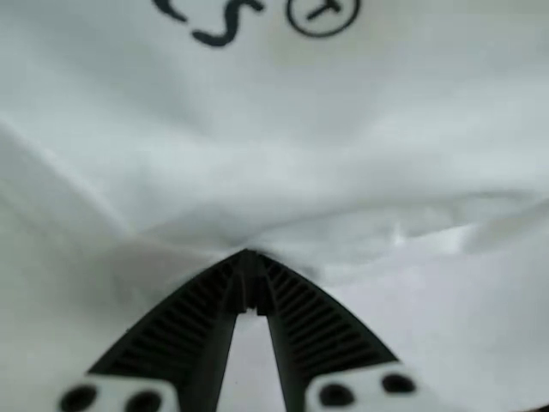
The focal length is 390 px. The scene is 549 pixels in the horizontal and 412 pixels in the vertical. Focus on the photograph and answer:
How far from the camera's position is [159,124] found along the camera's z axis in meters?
0.103

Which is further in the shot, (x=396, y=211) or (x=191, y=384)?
(x=396, y=211)

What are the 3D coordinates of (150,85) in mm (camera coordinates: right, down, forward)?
(-31, -30, 98)

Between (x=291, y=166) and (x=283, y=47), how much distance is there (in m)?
0.031

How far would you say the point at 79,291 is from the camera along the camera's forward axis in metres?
0.123

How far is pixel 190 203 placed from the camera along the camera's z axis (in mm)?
111

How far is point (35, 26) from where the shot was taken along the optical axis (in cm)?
8.8

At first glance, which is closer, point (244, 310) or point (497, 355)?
point (244, 310)

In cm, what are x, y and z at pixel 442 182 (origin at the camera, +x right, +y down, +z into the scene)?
(4.9, -0.7, 11.3)

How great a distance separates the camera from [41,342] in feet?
0.436

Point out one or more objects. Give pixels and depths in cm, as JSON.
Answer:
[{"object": "white cloth", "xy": [283, 172], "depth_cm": 10.9}]

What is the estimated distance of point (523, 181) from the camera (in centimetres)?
11.4

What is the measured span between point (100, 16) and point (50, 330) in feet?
0.330

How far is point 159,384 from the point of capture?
74 millimetres

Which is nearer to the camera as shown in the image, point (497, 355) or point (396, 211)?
point (396, 211)

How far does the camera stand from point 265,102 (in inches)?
3.97

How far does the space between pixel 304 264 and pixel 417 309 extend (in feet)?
0.146

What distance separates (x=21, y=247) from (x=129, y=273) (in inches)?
1.24
